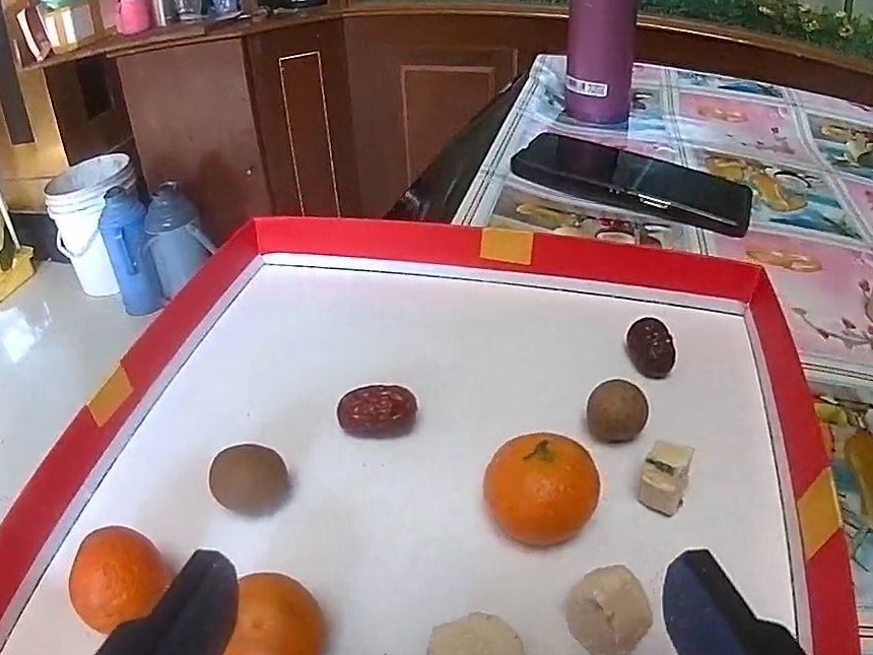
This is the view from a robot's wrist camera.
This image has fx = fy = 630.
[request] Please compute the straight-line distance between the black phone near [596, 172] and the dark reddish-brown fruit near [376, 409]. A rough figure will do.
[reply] Straight line: 28 centimetres.
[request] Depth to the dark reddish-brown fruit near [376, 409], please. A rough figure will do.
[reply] Roughly 22 centimetres.
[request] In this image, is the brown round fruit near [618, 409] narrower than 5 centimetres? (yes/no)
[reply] yes
